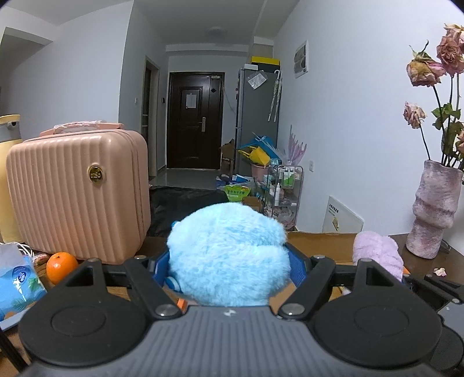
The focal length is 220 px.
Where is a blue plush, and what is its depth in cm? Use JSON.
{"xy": [229, 254], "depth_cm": 11.6}
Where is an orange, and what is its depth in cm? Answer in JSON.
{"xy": [61, 262], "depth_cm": 25.7}
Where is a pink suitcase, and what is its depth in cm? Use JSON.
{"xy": [79, 187], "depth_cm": 28.1}
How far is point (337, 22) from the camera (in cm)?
102.4
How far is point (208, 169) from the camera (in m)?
4.745
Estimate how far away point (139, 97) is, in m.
2.753
